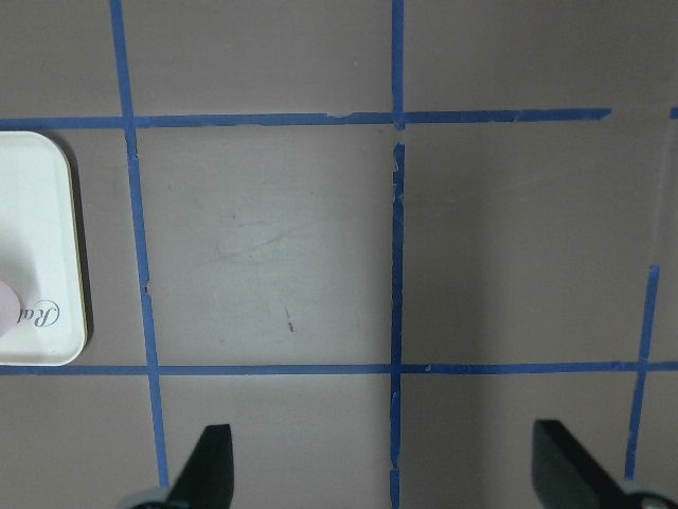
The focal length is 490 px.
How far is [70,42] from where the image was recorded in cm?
42.5

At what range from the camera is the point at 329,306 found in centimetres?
47.5

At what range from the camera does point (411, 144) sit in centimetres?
43.9

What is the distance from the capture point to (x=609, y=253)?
45.8cm

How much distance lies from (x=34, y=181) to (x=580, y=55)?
0.500 meters

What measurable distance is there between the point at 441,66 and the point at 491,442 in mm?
372

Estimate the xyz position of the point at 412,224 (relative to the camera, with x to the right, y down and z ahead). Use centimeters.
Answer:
(6.4, -2.7, 45.5)

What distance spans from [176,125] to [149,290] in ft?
0.519

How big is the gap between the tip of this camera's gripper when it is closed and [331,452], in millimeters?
380

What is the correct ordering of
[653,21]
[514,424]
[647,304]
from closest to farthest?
1. [653,21]
2. [647,304]
3. [514,424]

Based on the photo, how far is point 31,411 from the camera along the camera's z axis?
0.505m

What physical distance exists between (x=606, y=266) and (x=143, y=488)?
0.524m

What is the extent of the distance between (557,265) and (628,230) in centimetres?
7.1

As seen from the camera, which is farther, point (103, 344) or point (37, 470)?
point (37, 470)

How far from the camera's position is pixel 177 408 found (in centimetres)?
50.1

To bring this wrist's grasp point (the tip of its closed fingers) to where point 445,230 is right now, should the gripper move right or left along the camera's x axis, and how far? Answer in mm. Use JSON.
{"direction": "right", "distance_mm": 83}

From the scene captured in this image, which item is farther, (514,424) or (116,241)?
(514,424)

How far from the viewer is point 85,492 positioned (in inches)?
20.70

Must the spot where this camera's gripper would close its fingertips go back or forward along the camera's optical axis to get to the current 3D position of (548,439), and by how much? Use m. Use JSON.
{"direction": "back", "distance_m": 0.025}

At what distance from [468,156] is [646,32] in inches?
7.06

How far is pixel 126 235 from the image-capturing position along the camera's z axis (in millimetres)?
462

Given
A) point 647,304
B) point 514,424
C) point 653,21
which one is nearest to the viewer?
point 653,21

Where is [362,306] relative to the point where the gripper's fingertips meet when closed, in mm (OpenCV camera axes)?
(7, -7, 314)

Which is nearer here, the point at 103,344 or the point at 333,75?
the point at 333,75

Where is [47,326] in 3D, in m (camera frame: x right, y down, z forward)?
(-0.292, 0.071, 0.481)

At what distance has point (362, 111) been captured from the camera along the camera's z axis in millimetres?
434

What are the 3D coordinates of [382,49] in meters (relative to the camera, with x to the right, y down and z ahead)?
(0.034, -0.176, 0.422)
